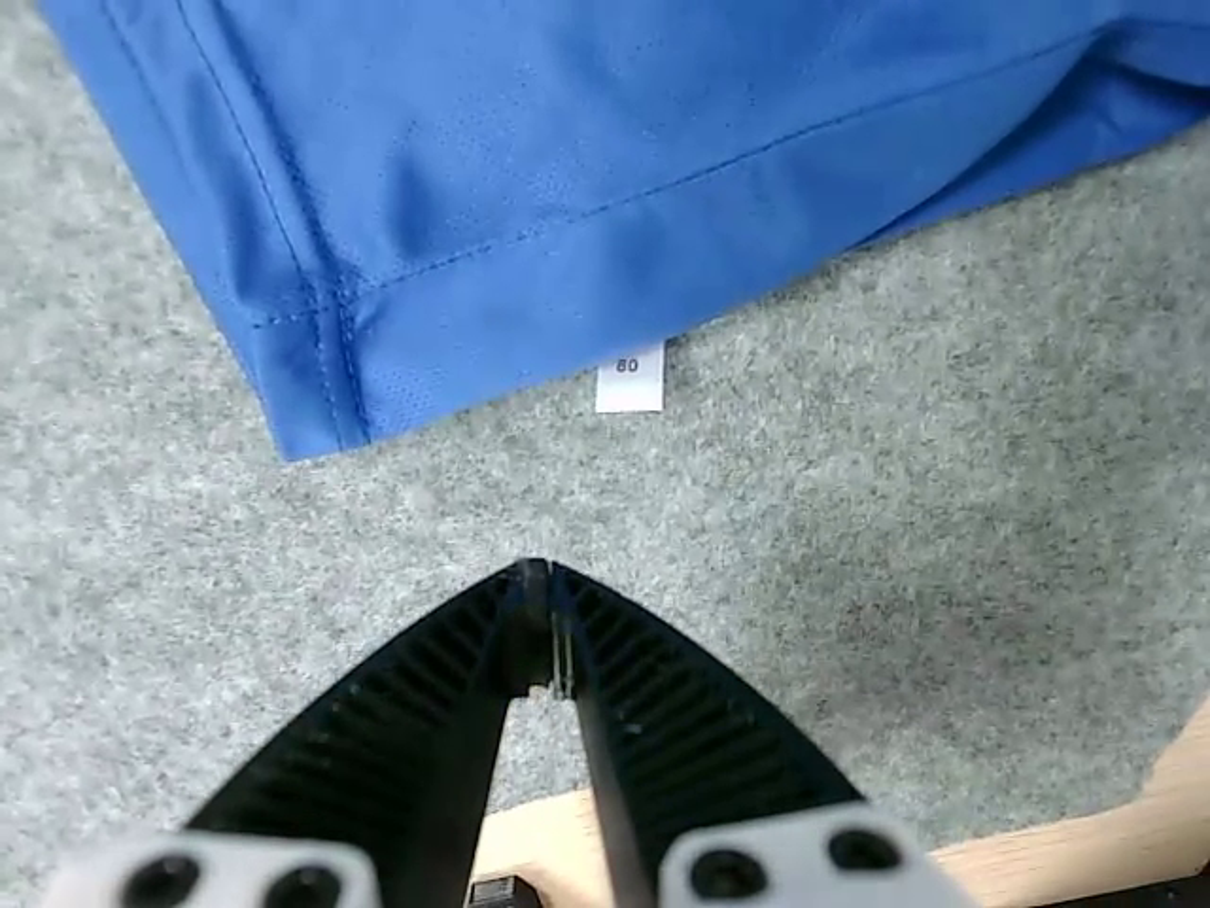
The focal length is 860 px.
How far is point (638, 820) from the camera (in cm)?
8.1
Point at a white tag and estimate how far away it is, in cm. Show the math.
Position in the image: (632, 379)
Opposite edges: (596, 377), (664, 377)
Span in the image = 664 − 596 = 68 px
Actual span ≈ 1.4 cm
Depth = focal length × actual span ÷ span in the image = 860 × 1.4 ÷ 68 = 17.7 cm
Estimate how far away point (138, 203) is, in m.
0.172
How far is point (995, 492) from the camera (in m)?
0.191
